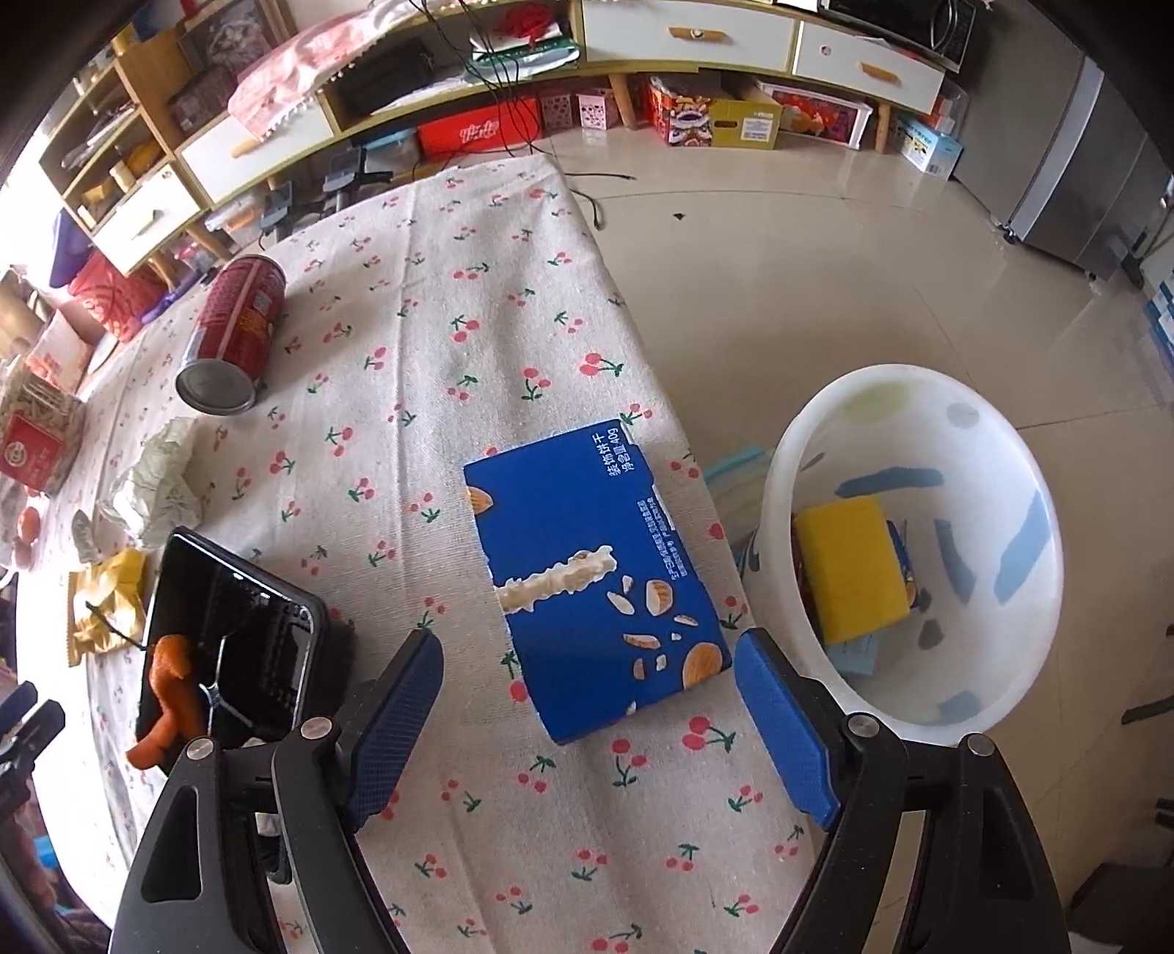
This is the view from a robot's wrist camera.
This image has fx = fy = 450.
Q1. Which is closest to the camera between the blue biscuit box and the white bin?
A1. The blue biscuit box is nearer the lens.

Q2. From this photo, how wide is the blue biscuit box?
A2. 57 mm wide.

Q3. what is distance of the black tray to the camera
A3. 129 mm from the camera.

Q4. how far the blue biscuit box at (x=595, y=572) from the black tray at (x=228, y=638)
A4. 145 mm or so.

